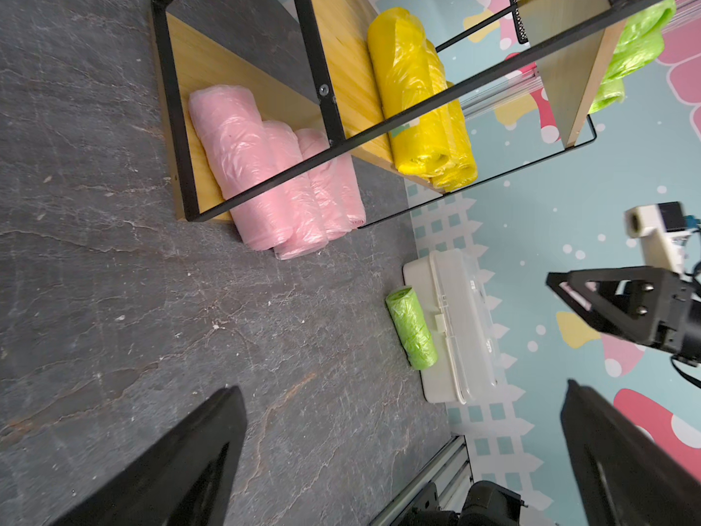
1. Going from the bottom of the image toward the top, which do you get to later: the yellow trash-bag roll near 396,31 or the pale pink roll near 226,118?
The yellow trash-bag roll.
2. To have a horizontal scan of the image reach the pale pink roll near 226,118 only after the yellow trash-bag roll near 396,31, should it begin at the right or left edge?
Right.
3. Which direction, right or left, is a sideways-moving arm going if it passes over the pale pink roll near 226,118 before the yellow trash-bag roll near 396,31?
Right.
